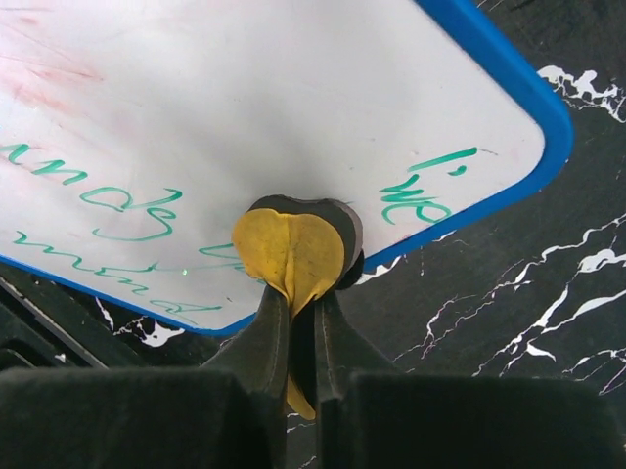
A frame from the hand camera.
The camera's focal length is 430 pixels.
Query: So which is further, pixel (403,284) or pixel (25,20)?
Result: pixel (403,284)
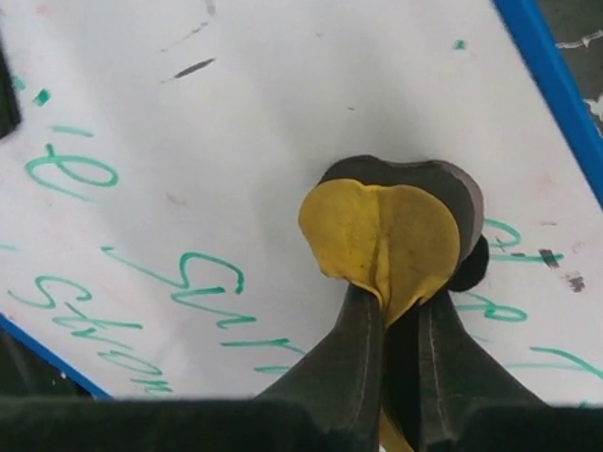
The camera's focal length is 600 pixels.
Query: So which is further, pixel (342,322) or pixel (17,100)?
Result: pixel (17,100)
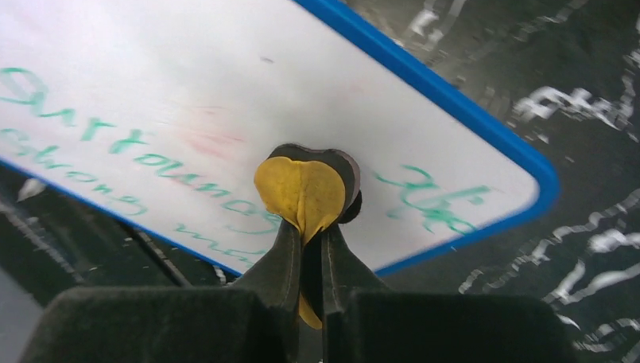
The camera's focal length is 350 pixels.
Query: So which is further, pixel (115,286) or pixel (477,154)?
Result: pixel (115,286)
